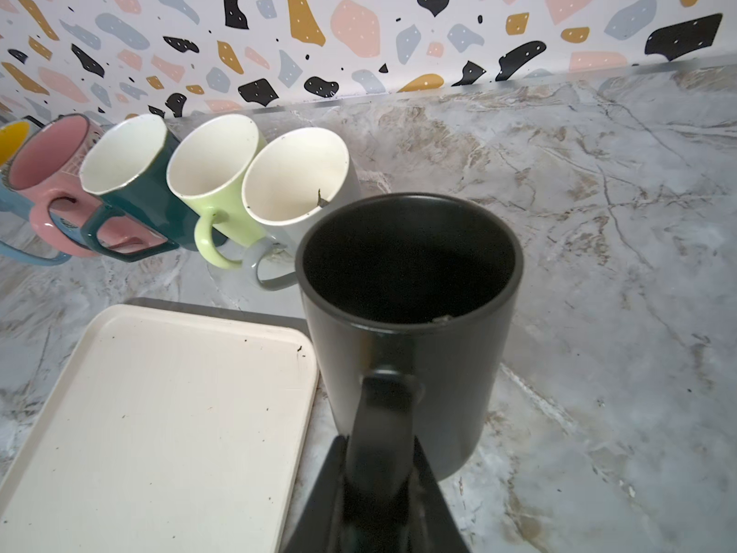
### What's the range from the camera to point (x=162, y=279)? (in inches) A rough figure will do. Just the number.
14

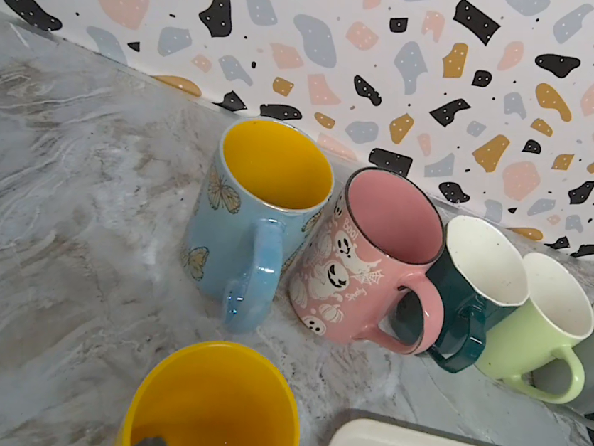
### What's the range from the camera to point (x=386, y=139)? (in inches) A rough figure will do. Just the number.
23

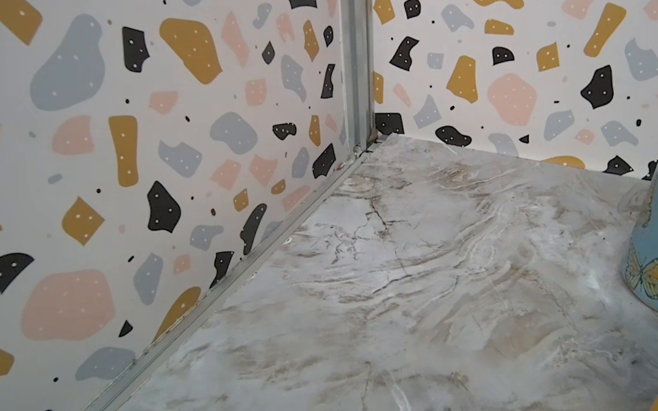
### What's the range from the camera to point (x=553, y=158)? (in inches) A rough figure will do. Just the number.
20

